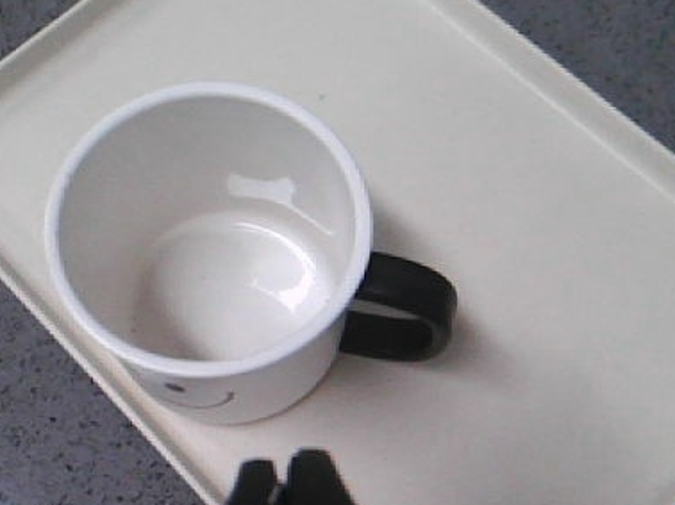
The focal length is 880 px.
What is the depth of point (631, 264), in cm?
34.0
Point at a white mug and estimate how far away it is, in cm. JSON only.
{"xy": [209, 254], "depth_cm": 33.7}
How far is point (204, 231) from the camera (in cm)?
34.0
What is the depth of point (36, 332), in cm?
33.8
